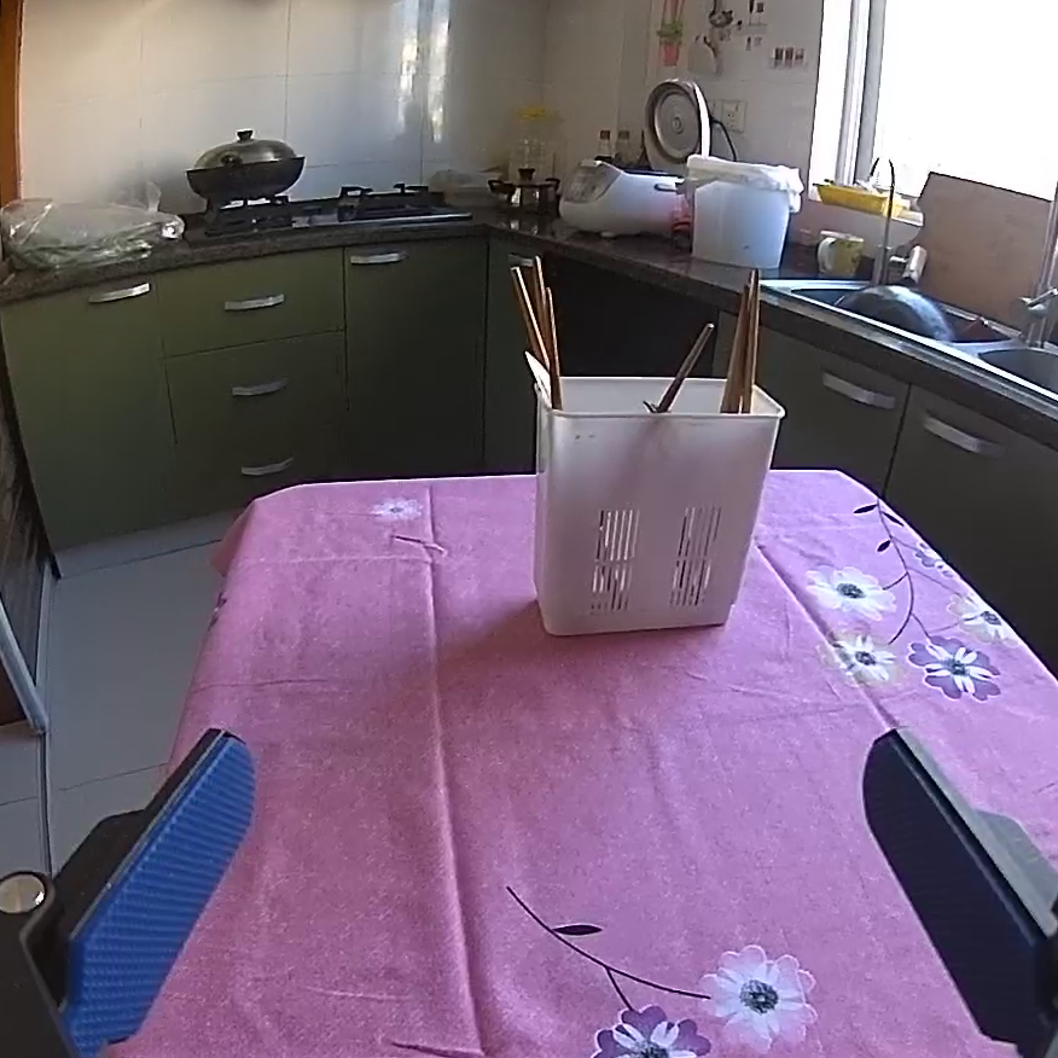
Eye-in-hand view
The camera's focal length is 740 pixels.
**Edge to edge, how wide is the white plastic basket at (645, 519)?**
5.4 inches

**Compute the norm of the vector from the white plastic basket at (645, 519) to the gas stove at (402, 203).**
71.5 inches

